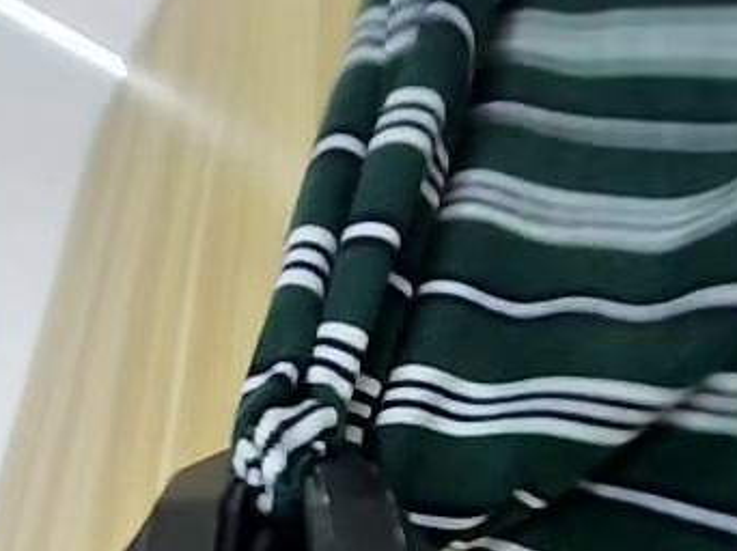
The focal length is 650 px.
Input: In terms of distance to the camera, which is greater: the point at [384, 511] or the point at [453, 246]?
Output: point at [453, 246]
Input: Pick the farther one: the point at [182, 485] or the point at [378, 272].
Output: point at [378, 272]
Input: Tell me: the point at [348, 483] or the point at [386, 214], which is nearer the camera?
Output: point at [348, 483]
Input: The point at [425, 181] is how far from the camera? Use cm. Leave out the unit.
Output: 11.0
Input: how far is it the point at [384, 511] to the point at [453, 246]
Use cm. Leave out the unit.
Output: 6.1
